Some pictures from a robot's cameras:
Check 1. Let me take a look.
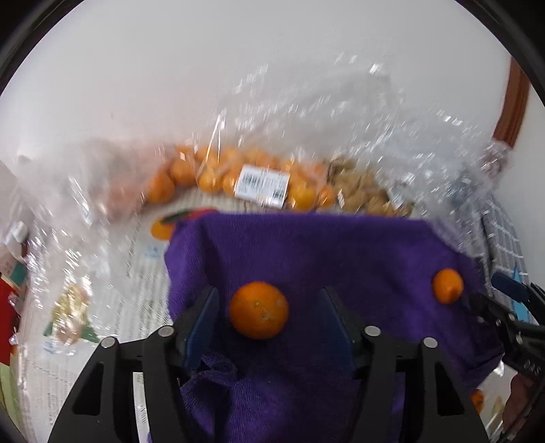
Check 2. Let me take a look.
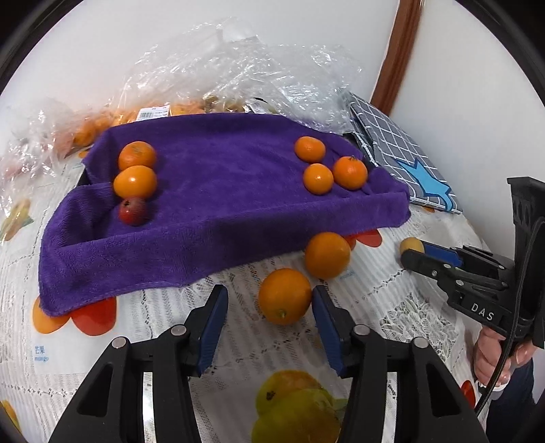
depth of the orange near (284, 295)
10.7cm, roughly.
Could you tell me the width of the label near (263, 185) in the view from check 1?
It's about 5.8cm across.
